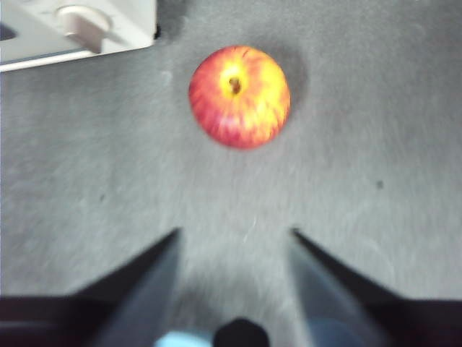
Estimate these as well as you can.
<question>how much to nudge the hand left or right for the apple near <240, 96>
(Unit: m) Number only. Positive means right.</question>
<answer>0.003</answer>
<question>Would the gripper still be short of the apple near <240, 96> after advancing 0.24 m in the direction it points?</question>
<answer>no</answer>
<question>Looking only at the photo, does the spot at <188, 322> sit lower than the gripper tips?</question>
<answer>yes</answer>
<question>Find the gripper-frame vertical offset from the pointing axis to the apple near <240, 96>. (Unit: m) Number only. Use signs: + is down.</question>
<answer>-0.040</answer>
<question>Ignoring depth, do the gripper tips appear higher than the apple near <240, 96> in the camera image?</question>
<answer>no</answer>
